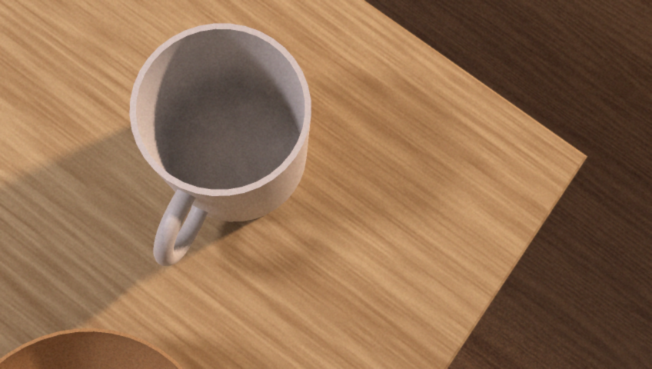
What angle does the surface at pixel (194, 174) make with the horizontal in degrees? Roughly 0°.
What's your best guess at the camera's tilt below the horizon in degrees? Roughly 79°.
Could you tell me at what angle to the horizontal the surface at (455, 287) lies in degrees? Roughly 0°.
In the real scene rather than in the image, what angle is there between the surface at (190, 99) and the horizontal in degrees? Roughly 89°.
